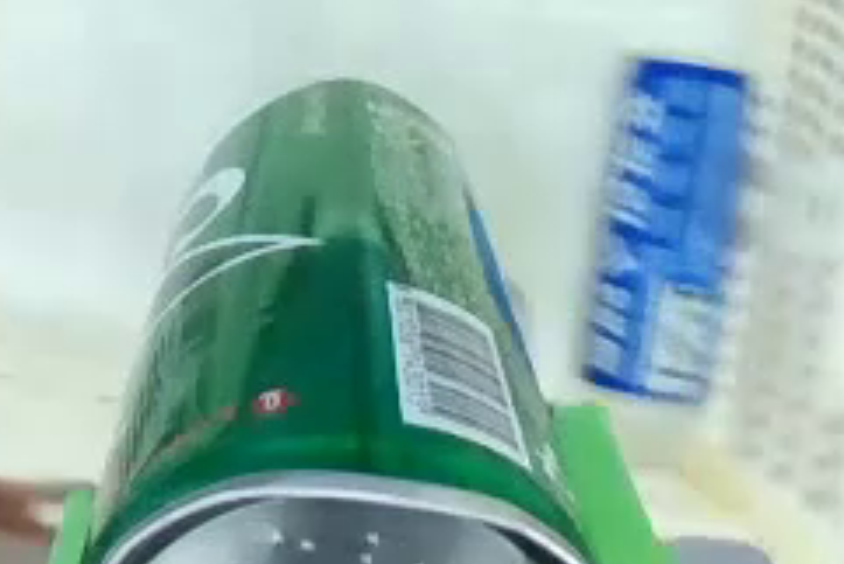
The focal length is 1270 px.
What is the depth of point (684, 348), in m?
0.462
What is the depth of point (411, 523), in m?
0.100
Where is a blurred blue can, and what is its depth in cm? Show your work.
Location: (667, 232)
Edge pixels: (641, 401), (694, 65)
Span in the image = sqrt((694 - 641)^2 + (401 - 65)^2) = 340 px
True span: about 12.9 cm
Distance = focal length * true span / span in the image = 1270 * 12.9 / 340 = 48.2 cm
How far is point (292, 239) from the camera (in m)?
0.152
